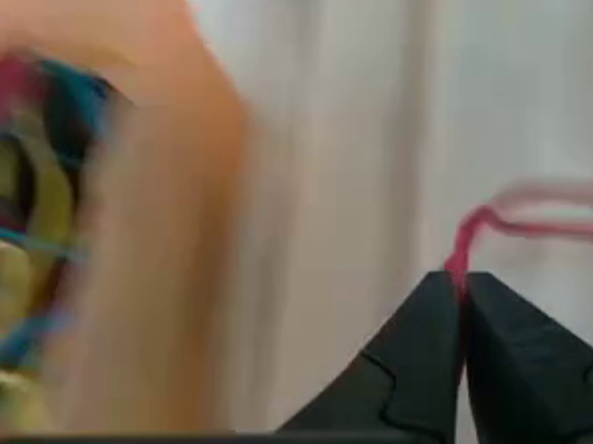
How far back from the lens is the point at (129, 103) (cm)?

Looks like 16.6 cm.

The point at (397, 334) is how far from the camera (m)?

Approximately 0.080 m.

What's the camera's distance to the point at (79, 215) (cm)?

Maybe 20.3 cm.

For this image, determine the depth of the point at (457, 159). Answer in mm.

Roughly 196 mm.

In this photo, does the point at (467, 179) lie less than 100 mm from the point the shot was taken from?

No.

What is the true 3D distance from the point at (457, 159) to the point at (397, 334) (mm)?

126 mm

